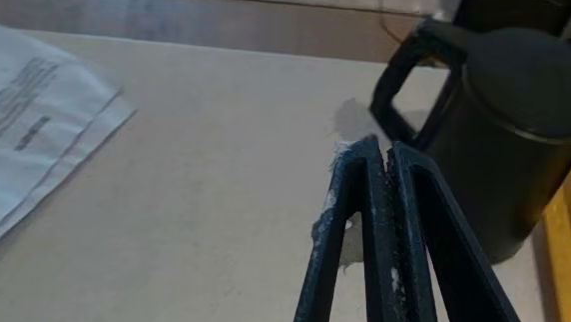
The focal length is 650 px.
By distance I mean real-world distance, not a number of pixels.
d(the spot at (358, 120), the spot at (505, 131))	23.6 cm.
d(the spot at (272, 152), the spot at (89, 44))	23.4 cm.
d(the spot at (224, 11), the spot at (69, 200))	141.3 cm.
sensor-to-spot at (186, 27) distance	187.0 cm.
sensor-to-spot at (69, 200) distance	58.7 cm.
lens-to-spot at (224, 11) distance	191.9 cm.
nearest to cam (the spot at (505, 131)|the spot at (272, 152))	The spot at (505, 131).
